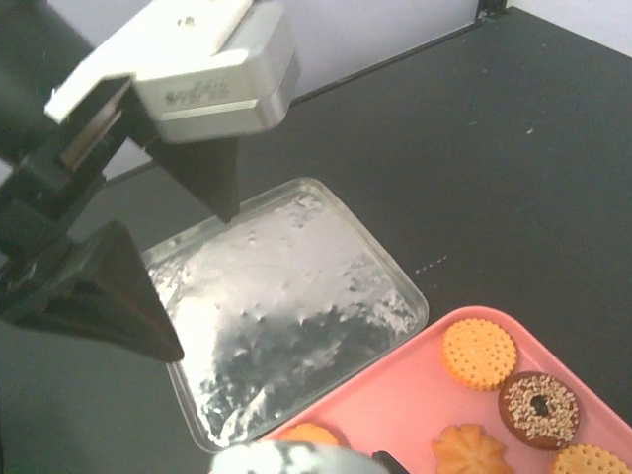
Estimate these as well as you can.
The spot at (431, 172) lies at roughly 41.0 centimetres from the camera.
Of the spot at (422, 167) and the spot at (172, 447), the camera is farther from the spot at (422, 167).
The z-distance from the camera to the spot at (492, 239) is 35.5 centimetres.
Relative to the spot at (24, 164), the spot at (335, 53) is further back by 44.8 centimetres.
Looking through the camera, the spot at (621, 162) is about 39.7 centimetres away.
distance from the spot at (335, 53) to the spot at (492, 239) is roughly 34.8 centimetres
